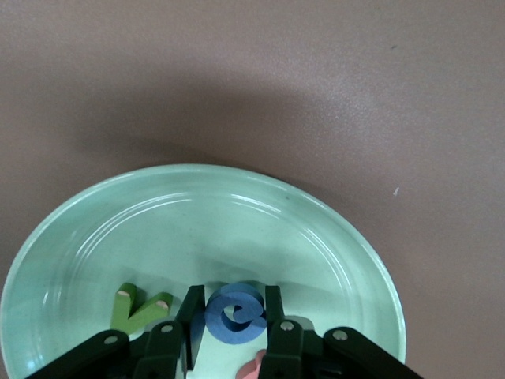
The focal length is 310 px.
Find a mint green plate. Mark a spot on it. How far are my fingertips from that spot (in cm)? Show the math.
Where the fingertips would meet: at (234, 302), depth ≈ 16.4 cm
Mint green plate: at (163, 228), depth ≈ 15.7 cm
Ahead = object depth - fingertip depth = 15.7 - 16.4 = -0.7 cm
Right of the fingertips ≈ -3.6 cm
Down from the fingertips ≈ -4.0 cm
Straight-line distance = √(ahead² + right² + down²) = √((-0.7)² + (-3.6)² + (-4.0)²) = 5.4 cm
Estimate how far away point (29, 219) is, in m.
0.16
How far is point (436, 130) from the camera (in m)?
0.14
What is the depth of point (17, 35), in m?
0.14
